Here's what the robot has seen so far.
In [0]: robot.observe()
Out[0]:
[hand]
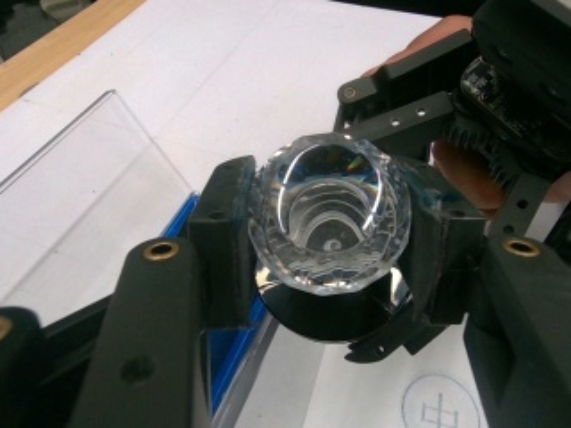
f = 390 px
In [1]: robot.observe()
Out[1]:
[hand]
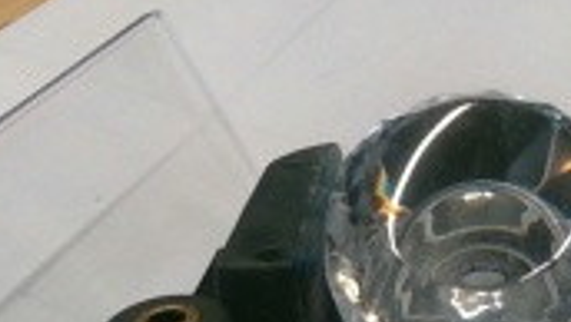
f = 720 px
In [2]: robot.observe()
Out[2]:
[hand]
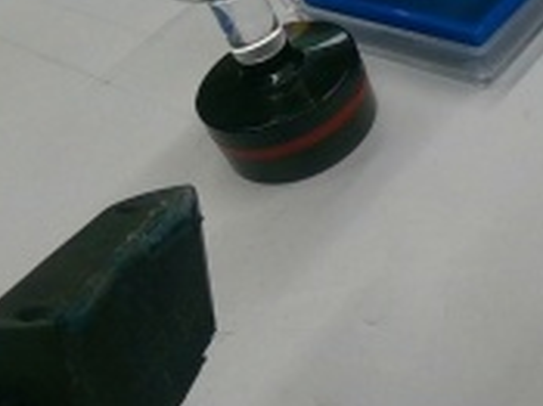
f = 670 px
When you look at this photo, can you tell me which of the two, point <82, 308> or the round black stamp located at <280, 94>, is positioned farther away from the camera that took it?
The round black stamp located at <280, 94>.
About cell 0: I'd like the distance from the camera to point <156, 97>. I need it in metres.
0.363 m.
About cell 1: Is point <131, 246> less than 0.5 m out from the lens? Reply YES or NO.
YES.
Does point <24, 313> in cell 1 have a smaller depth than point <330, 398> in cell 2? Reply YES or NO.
NO.
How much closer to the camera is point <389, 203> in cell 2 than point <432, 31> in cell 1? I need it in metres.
0.208 m.
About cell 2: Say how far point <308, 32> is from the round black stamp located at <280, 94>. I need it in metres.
0.028 m.
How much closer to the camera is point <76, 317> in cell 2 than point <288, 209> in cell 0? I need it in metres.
0.023 m.
